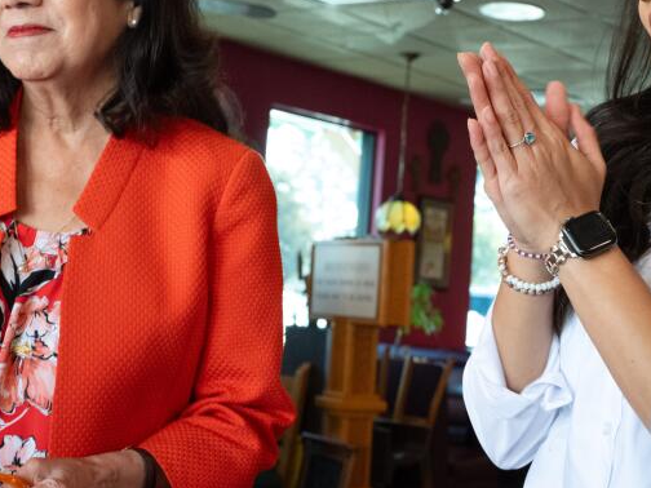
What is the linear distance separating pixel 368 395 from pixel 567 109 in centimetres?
447

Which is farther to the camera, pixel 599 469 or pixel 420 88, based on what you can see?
pixel 420 88

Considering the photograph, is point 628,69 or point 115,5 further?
point 115,5

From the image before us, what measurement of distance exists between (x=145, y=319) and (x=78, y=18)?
1.30 ft

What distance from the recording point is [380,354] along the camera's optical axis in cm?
888

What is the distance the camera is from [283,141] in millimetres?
10246

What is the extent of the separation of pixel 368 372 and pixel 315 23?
365 cm

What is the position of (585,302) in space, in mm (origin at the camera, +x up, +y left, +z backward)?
(-49, -215, -1063)

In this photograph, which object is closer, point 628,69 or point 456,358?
point 628,69

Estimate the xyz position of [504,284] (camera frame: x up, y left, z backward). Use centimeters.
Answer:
(-4, -17, -122)

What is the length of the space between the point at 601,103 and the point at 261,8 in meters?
7.01

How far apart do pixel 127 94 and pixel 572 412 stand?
2.53 feet

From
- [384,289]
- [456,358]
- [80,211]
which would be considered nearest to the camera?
[80,211]

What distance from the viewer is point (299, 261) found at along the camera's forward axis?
9.08 m

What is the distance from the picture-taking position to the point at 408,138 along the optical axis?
11.4 meters

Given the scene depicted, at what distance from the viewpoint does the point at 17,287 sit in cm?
159

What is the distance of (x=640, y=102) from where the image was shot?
136 cm

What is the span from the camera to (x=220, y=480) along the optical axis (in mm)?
1583

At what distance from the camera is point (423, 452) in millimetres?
6093

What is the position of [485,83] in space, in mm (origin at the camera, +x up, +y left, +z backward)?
(137, -136, -1101)

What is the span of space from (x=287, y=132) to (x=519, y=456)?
907 cm

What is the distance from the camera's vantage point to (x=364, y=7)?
26.3 ft

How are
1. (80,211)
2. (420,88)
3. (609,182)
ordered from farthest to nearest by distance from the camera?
(420,88), (80,211), (609,182)
